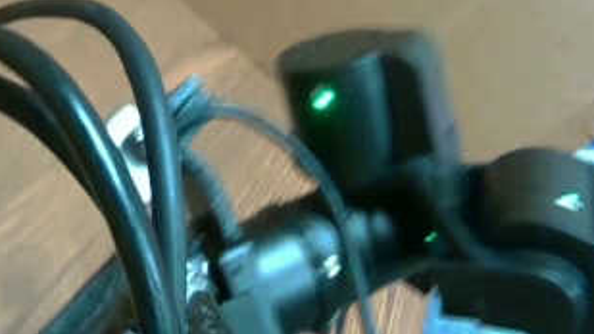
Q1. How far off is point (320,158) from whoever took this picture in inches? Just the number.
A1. 11.7

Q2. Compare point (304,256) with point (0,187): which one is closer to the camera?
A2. point (304,256)

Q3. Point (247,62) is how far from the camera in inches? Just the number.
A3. 35.9

